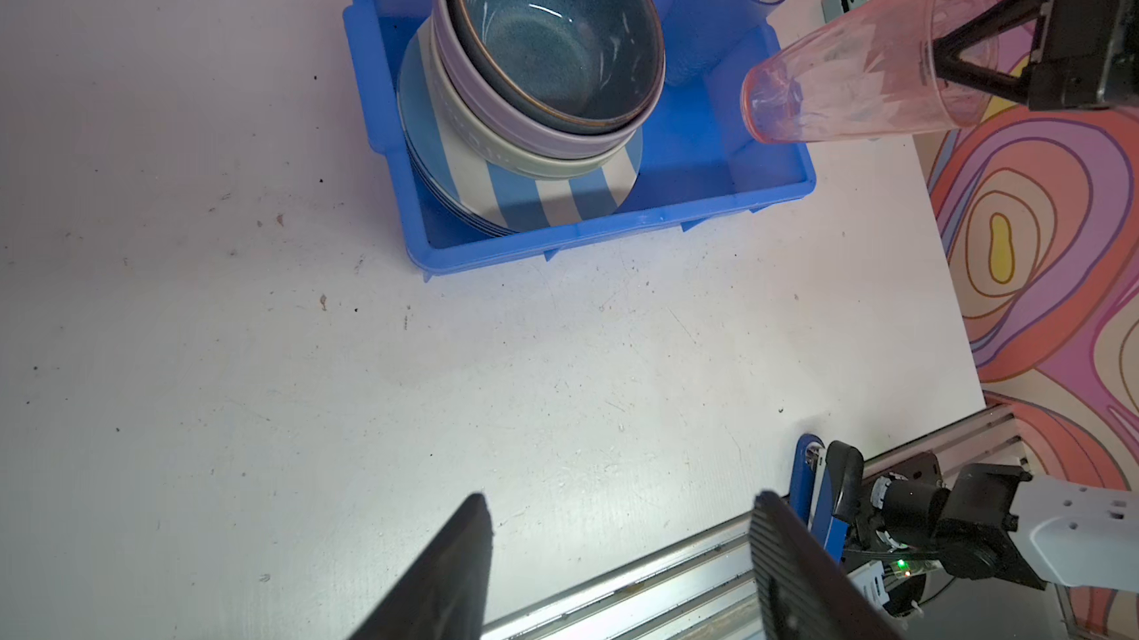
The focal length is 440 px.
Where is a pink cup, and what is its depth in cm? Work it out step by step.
Pixel: (857, 78)
Endpoints: (845, 13), (912, 134)
Span in pixels = sqrt((912 - 845)**2 + (134 - 13)**2) = 138 px
Physical span ~ 8.7 cm
Distance from the camera = focal length * physical span / span in pixels = 440 * 8.7 / 138 = 27.7 cm
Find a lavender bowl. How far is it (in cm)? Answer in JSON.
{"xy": [466, 85], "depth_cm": 25.1}
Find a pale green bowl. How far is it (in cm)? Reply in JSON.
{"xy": [521, 167], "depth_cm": 29.8}
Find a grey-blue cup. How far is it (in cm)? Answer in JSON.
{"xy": [712, 17], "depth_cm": 40.0}
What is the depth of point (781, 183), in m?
0.45
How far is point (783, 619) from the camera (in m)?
0.08
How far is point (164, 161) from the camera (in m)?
0.30
